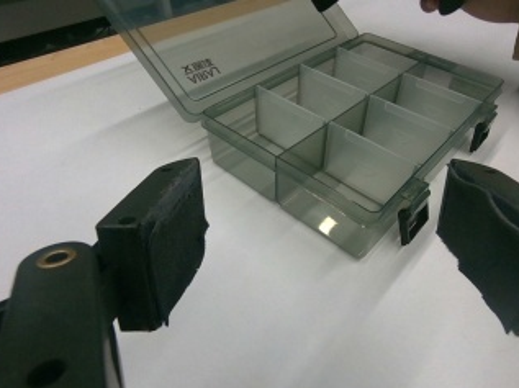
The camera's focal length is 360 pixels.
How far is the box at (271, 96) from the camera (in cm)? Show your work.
Real size: about 22.1 cm
Endpoints: (115, 26), (433, 170)
Size in the image = sqrt((433 - 115)^2 + (170 - 26)^2) = 349 px
Distance = focal length * real size / size in the image = 360 * 22.1 / 349 = 22.8 cm
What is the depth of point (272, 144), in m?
0.267
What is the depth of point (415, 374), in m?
0.158
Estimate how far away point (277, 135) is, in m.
0.261
